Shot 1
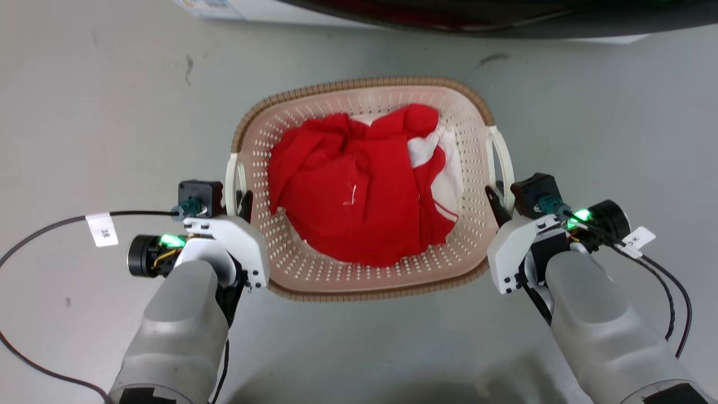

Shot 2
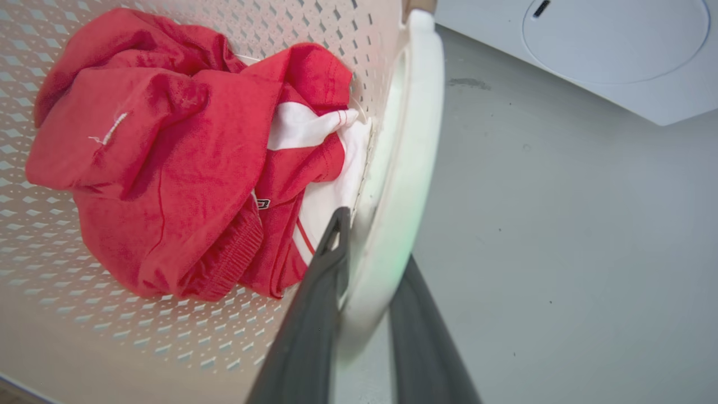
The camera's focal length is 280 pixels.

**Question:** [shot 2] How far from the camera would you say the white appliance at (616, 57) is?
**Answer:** 0.212 m.

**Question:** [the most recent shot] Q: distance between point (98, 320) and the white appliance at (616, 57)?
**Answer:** 0.411 m.

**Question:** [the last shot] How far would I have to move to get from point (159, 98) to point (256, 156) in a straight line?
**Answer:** 0.076 m.

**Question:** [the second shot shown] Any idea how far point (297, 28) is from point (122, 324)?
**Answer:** 0.236 m.

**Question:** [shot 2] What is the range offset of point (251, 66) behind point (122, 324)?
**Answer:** 0.067 m.

